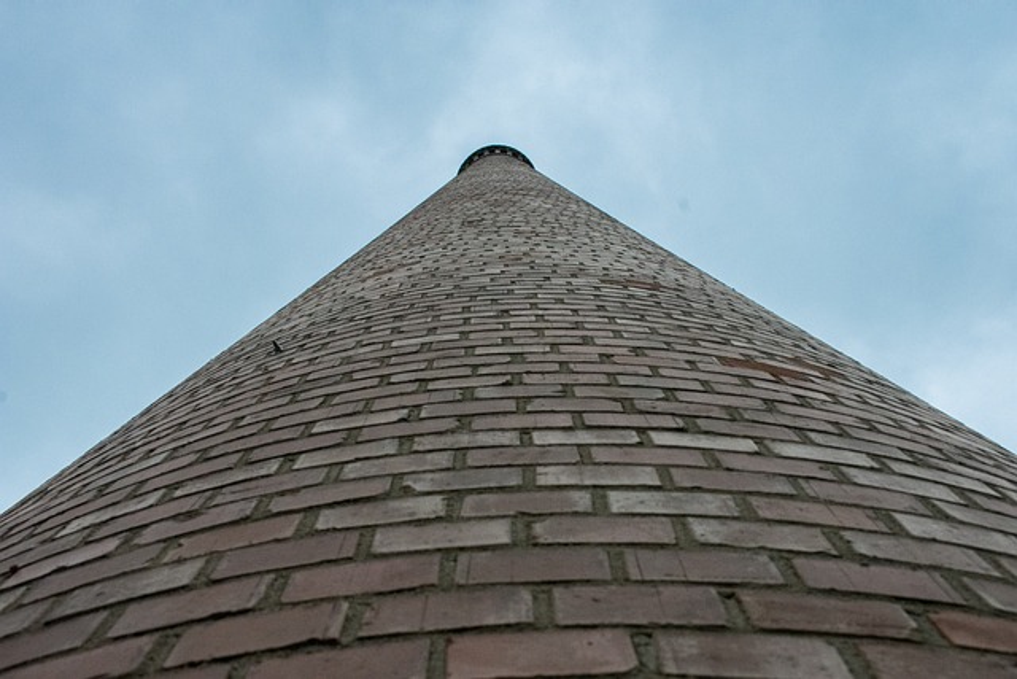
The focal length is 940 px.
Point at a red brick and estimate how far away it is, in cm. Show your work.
Pixel: (258, 633)
Edge pixels: (170, 652), (345, 614)
Size in pixels = √((345 - 170)² + (652 - 614)²) = 179 px
Physical size ≈ 22.0 cm
Distance from the camera = focal length · physical size / size in pixels = 940 · 22.0 / 179 = 115.5 cm
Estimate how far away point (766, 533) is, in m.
1.24
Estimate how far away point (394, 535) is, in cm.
124.6
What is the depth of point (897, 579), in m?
1.19
